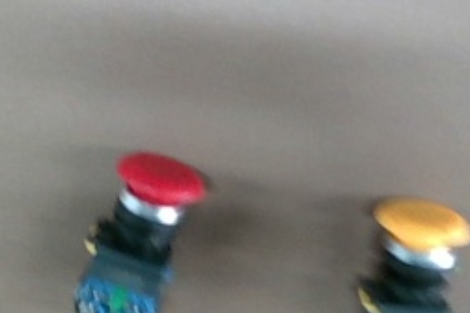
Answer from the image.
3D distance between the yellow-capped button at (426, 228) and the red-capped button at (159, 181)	11.6 cm
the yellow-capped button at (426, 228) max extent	4.3 cm
